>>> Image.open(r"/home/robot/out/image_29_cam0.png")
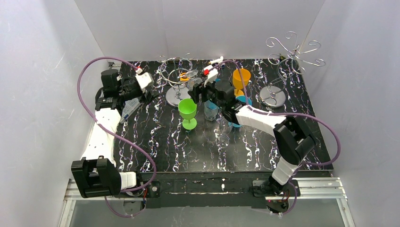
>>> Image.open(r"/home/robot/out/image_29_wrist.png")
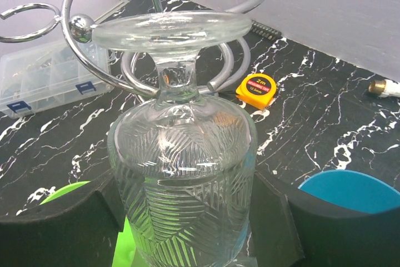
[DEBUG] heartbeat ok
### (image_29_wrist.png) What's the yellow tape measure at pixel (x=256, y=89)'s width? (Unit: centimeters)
I'd estimate 5.7 cm.

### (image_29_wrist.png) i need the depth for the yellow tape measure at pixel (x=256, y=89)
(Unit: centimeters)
38.7 cm from the camera.

